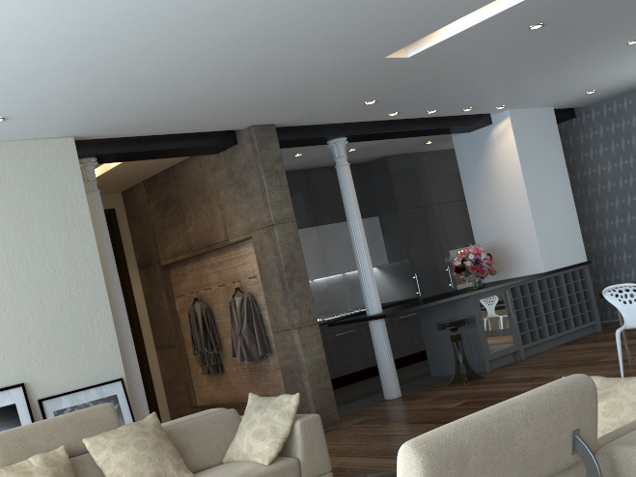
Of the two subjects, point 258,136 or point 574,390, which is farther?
point 258,136

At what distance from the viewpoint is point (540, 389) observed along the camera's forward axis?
2.47 metres

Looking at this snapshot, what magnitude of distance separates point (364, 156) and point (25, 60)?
7.42 metres

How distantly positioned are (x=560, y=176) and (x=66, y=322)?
6822 millimetres

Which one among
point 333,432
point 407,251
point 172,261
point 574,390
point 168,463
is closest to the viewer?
point 574,390

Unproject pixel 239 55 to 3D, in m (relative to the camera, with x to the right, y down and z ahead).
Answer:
(-0.52, -1.22, 5.81)

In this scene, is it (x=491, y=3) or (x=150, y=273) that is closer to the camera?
(x=491, y=3)

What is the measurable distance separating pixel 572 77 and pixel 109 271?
17.6 feet

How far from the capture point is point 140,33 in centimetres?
495

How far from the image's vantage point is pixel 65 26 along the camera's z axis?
4589mm

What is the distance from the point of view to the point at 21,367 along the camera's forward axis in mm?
6484

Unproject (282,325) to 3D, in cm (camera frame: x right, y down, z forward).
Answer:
(-34, 85, 825)

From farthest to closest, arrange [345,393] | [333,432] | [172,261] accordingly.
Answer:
[345,393] → [172,261] → [333,432]

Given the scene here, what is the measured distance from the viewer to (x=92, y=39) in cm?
487

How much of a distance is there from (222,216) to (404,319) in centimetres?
414

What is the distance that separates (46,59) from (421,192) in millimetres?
8242

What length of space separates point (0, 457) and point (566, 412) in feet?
11.6

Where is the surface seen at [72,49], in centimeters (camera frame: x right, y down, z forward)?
(-140, -108, 498)

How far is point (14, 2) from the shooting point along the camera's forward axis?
4134 millimetres

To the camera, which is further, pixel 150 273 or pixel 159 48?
pixel 150 273

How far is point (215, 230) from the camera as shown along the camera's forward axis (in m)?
8.94

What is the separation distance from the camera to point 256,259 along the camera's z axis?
28.3ft

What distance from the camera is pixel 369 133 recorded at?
9.50 m
